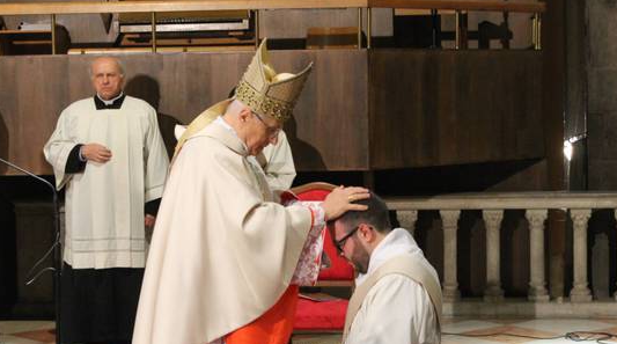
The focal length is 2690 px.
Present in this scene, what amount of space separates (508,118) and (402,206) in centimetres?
148

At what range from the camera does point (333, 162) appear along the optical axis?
1792cm

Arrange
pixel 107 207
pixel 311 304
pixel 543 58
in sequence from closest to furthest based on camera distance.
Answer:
pixel 311 304
pixel 107 207
pixel 543 58

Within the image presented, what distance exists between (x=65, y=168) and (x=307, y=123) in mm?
2133

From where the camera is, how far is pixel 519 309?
1882 centimetres

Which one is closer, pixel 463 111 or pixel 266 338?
pixel 266 338

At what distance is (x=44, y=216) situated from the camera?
1923cm

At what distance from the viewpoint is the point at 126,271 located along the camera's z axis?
16.6 metres

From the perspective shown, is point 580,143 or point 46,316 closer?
point 46,316

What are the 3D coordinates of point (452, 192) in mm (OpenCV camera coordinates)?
(1096, 159, 20494)

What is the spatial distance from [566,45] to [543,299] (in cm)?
459

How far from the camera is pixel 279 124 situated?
10150 mm

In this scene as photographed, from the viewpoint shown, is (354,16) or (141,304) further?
(354,16)

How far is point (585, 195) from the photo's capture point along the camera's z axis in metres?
18.7

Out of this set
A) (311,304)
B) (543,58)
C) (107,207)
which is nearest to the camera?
(311,304)

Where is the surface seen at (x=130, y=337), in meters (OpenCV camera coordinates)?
(-1.09, 1.02, 16.49)

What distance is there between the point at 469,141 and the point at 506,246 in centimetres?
93

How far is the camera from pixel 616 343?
55.2ft

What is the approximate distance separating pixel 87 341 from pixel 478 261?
164 inches

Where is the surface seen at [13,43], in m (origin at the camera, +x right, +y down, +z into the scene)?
(-2.34, -1.02, 21.28)

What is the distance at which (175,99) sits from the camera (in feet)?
58.6

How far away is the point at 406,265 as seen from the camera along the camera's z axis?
27.6 feet

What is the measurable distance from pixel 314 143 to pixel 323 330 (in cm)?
475
